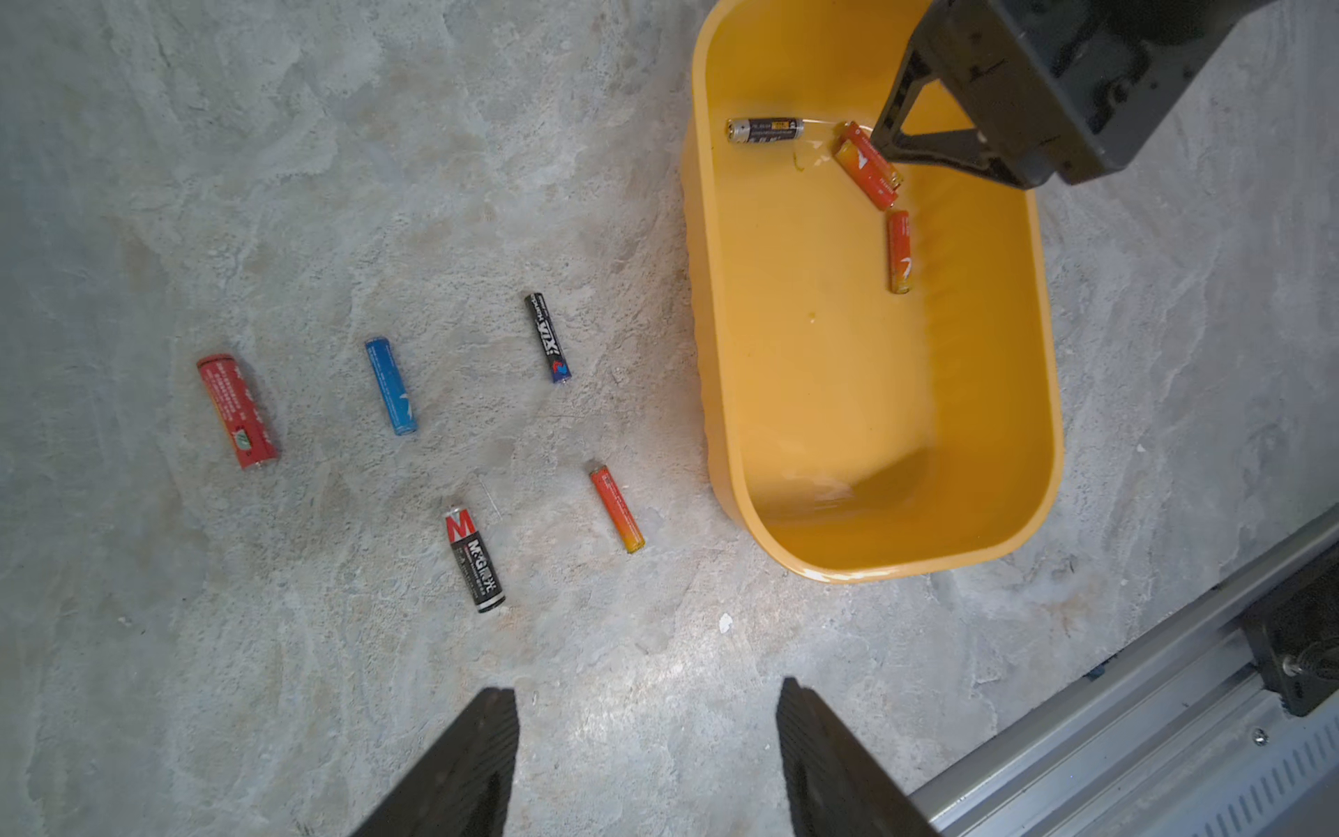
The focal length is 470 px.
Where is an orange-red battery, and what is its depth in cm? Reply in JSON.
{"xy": [602, 478], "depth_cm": 22.7}
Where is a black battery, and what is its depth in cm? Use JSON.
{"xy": [467, 542], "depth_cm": 21.1}
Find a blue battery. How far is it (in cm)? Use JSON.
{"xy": [379, 347], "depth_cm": 21.1}
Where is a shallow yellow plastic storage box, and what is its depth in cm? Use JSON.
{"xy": [881, 405], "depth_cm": 26.7}
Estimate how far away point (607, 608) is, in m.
0.233
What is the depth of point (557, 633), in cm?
22.7
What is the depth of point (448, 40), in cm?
23.2
